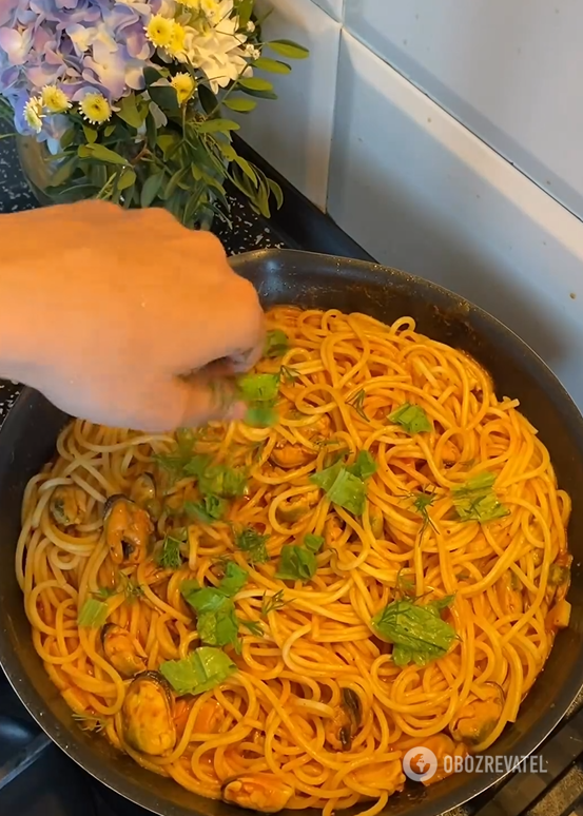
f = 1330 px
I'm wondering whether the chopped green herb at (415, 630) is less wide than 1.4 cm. Nope
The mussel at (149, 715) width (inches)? I'd say 0.9 in.
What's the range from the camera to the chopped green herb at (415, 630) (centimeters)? 62.4 cm from the camera.
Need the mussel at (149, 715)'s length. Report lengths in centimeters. Maybe 3.9 cm.
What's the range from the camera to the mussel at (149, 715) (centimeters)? I'd estimate 60.4 cm.
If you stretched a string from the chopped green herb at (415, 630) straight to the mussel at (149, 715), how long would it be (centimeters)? About 12.9 cm apart.
